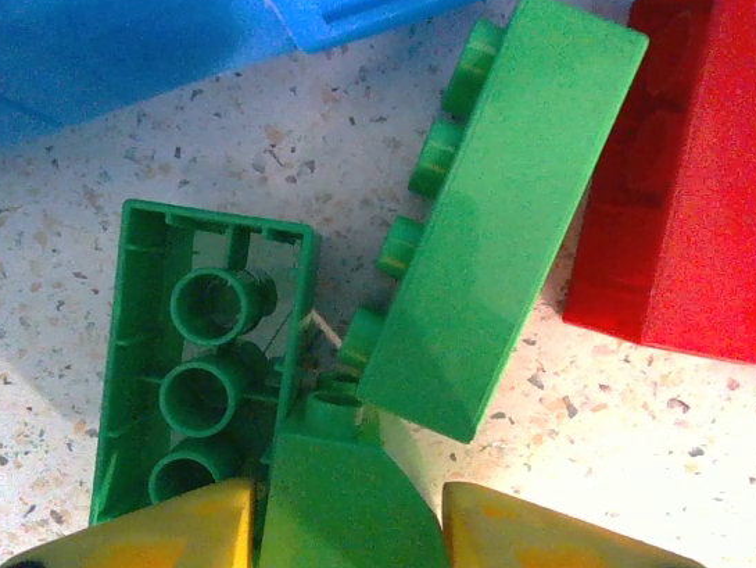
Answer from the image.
If the blue bin near column 7, row 61 were dragged vertically to the bottom of the photo, would the bottom-left quarter contain it?
Yes.

If the gripper is at the image centre, which way, right or left, must it move in the image to reach the green brick near column 538, row 86?
Right.

